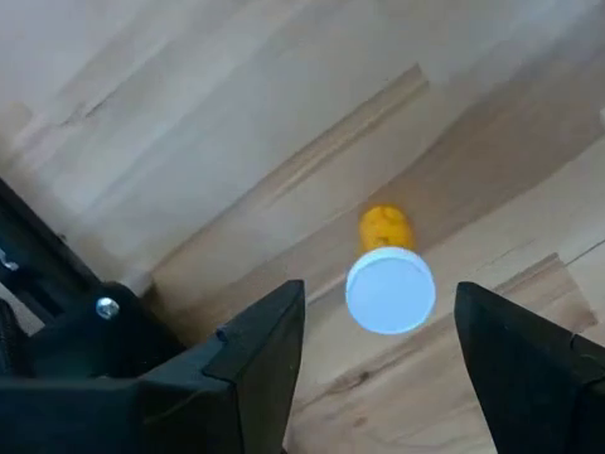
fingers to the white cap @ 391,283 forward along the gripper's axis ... 0.6 centimeters
